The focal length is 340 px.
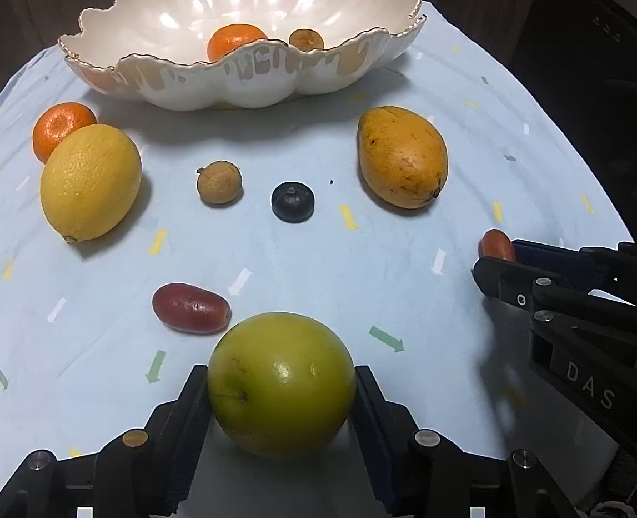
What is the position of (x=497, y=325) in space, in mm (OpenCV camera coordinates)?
(88, 30, 147)

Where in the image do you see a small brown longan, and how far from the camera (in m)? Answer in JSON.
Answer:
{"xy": [219, 181], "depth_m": 0.159}

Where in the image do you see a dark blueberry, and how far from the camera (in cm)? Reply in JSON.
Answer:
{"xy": [292, 200], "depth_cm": 16.3}

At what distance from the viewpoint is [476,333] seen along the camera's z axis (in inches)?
5.70

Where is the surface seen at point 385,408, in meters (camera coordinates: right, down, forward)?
(0.019, 0.040, 0.087)

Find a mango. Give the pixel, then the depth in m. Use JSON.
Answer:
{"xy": [401, 157], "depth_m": 0.157}

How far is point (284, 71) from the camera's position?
15.8 cm

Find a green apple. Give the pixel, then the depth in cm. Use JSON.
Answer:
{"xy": [281, 381], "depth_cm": 8.7}

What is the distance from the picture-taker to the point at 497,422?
0.404 ft

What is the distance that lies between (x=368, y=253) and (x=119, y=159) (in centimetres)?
12.8

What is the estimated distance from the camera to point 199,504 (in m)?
0.098

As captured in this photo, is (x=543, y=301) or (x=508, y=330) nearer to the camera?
(x=543, y=301)

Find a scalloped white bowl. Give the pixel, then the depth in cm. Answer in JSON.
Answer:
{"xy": [150, 29], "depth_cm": 25.0}

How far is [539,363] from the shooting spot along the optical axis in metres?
0.083

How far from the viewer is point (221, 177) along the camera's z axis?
15.8 centimetres

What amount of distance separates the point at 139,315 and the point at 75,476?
0.295ft

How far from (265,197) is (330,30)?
0.220m

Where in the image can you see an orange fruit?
(235, 42)

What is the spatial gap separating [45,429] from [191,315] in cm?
9.1

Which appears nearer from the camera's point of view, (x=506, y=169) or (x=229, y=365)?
(x=229, y=365)

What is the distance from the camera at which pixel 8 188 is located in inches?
6.53

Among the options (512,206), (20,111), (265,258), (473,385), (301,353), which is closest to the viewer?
(301,353)

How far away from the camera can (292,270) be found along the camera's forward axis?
0.154m
